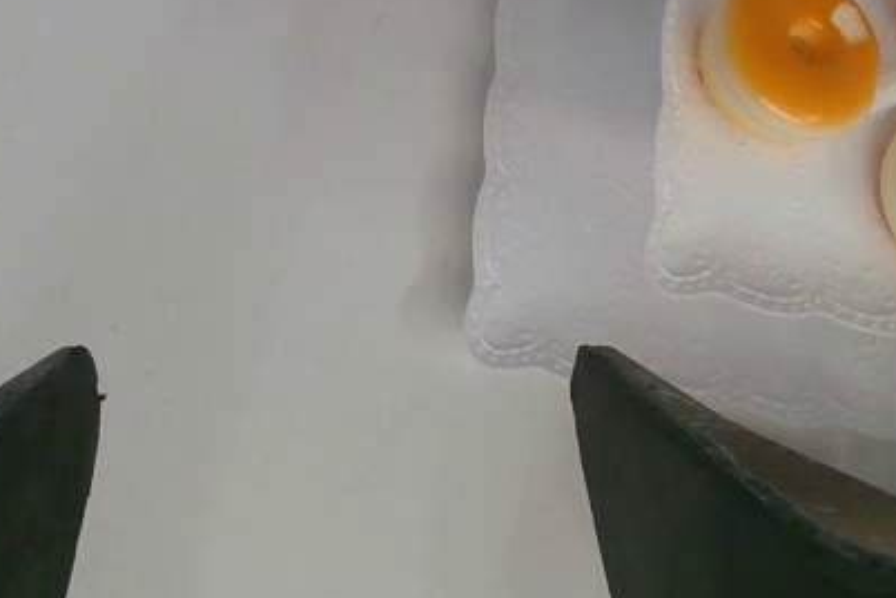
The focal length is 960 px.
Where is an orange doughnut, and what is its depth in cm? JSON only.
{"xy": [790, 43], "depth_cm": 34.5}
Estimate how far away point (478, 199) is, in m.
0.47
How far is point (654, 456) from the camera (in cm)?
11.1
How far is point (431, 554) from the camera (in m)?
0.44
